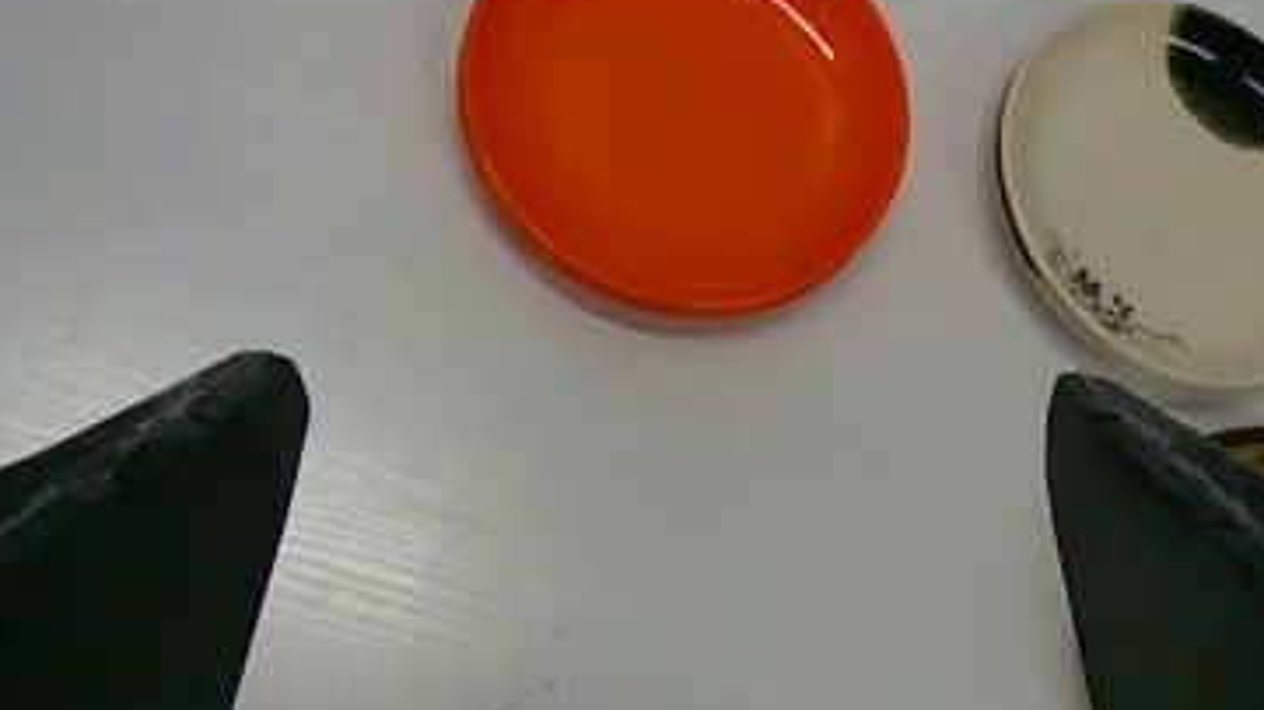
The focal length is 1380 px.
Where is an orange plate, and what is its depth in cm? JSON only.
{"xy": [677, 71], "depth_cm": 46.7}
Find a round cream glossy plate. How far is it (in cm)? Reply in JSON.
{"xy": [1185, 211], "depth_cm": 50.9}
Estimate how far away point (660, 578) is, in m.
0.417
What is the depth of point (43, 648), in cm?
9.6
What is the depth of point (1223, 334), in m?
0.494
